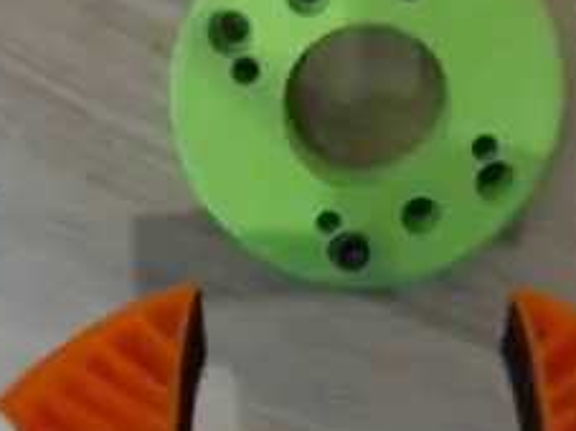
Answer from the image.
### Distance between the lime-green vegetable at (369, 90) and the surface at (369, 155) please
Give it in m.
roughly 0.017 metres

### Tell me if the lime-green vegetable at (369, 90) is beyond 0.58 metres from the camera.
nope

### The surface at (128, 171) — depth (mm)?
Approximately 242 millimetres.

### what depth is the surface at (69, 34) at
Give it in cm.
Looks like 23.2 centimetres.

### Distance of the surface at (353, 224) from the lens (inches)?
The camera is 8.8 inches from the surface at (353, 224).

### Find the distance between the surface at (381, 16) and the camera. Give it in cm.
20.8 centimetres, roughly.

